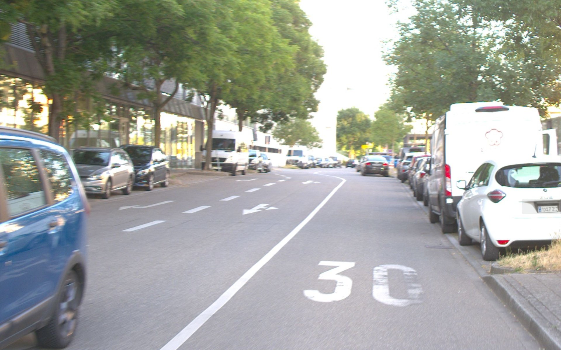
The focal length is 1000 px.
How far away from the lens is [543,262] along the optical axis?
1334 centimetres

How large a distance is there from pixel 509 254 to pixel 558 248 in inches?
30.4

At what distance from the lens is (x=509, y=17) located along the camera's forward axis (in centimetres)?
1322

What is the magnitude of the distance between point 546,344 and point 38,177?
4561 millimetres

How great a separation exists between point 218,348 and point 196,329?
919 millimetres

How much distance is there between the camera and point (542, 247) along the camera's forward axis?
1433 cm

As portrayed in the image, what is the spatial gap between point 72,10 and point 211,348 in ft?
24.2

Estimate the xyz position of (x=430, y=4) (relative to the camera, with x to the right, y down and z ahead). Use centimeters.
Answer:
(380, -416, 2504)

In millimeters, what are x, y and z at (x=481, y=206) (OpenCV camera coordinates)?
(3242, 551, 15984)

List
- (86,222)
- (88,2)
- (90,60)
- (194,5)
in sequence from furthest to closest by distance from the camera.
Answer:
1. (90,60)
2. (194,5)
3. (88,2)
4. (86,222)

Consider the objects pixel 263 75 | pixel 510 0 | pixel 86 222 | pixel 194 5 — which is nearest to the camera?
pixel 86 222

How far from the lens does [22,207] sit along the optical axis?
658 centimetres

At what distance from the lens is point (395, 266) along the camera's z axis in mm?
14879

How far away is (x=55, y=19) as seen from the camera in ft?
46.9

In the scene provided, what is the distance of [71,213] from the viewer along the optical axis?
756 centimetres

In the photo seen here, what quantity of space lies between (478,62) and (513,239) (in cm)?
1009

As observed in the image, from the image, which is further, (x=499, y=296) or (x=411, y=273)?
(x=411, y=273)

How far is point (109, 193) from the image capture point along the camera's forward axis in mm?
28889

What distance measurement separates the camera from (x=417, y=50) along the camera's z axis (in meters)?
25.5

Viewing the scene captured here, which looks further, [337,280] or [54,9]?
[54,9]

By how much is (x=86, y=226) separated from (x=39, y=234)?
101 centimetres

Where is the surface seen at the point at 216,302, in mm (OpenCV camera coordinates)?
(-662, 1402, 10757)

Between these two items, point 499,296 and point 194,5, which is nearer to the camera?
point 499,296
